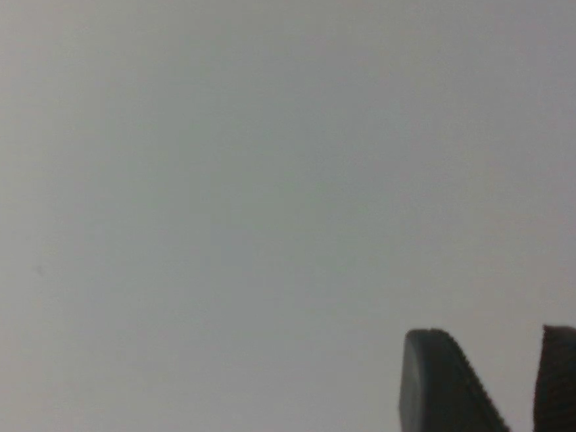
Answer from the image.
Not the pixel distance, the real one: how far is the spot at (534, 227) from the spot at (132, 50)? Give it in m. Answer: 0.274m or so.
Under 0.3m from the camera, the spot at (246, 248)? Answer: No.
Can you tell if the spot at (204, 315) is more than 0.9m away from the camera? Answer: No.
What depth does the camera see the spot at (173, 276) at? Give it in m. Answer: I'd say 0.382m.
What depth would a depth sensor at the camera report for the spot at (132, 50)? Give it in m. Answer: Roughly 0.365m from the viewpoint.
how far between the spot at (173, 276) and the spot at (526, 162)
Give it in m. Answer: Roughly 0.234m.
